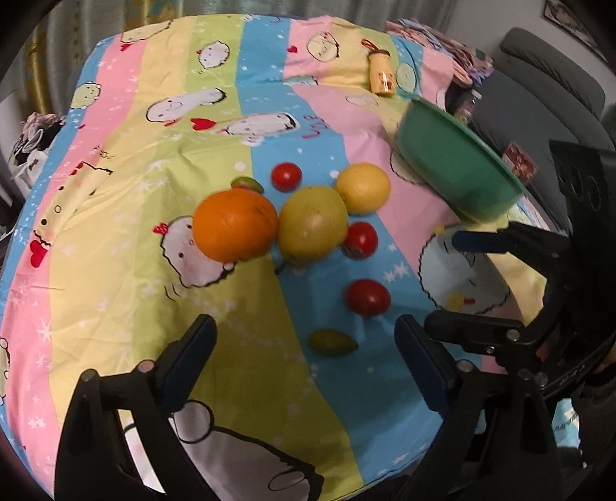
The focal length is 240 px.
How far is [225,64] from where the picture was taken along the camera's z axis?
40.3cm

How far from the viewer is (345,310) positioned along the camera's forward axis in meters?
0.175

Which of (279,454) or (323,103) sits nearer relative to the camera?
(279,454)

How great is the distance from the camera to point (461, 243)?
17.3cm

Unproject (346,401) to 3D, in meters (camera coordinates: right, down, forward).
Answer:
(0.023, 0.092, 0.122)

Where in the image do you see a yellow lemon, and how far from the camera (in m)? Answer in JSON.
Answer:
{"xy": [363, 188], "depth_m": 0.209}

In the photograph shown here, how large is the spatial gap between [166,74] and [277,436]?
25.50 inches

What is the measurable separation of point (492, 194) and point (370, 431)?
238mm

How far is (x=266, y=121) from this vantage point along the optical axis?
0.980 feet

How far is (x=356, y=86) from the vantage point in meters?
0.543

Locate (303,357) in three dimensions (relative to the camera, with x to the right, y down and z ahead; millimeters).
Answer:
(-4, 71, 147)

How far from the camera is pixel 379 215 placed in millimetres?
240

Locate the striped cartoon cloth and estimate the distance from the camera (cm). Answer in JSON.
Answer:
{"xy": [116, 231], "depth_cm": 16.4}

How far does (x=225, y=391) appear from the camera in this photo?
0.118 meters

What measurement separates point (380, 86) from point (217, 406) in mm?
690

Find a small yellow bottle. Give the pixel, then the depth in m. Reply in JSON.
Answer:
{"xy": [380, 75], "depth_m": 0.471}

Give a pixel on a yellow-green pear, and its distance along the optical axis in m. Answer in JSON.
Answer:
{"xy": [313, 222], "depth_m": 0.167}

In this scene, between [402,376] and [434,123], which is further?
[434,123]

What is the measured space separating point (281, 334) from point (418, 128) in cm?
24.4

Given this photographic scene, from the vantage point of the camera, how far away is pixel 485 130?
579 millimetres

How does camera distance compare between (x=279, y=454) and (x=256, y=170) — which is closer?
(x=279, y=454)
